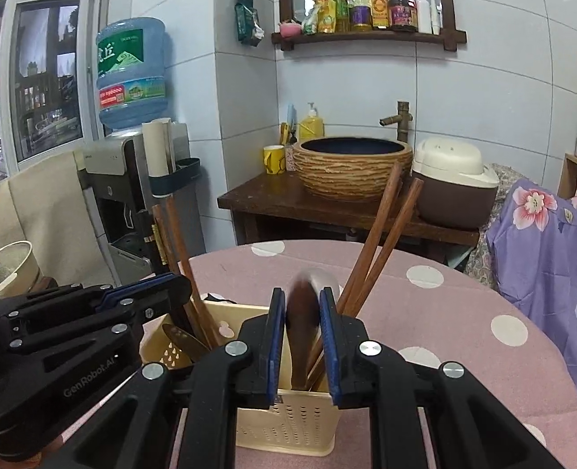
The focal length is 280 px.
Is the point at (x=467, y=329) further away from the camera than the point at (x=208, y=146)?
no

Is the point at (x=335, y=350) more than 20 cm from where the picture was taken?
no

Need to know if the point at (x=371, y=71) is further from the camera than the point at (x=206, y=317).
yes

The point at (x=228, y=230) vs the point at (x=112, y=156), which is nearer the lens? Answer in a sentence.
The point at (x=112, y=156) is closer.

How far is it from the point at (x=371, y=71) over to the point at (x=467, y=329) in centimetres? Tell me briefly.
About 98.2 cm, straight-line.

